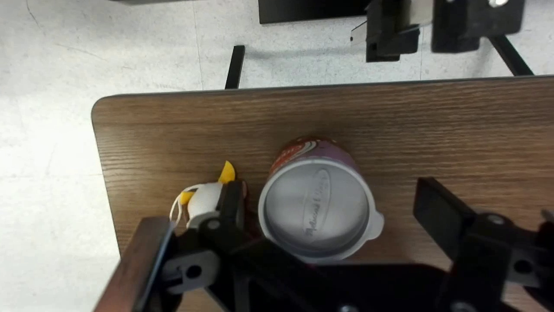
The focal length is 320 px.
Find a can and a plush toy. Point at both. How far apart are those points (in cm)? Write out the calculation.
Can: pixel (320, 217), depth ~ 17.7 cm
Plush toy: pixel (199, 196), depth ~ 23.3 cm
Difference across the image ~ 8.1 cm
Depth difference = 23.3 - 17.7 = 5.6 cm
Distance = sqrt(difference across the image**2 + depth difference**2) = sqrt(8.1**2 + 5.6**2) = 9.8 cm
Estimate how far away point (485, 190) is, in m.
0.234
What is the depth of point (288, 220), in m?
0.179
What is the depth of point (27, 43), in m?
0.961
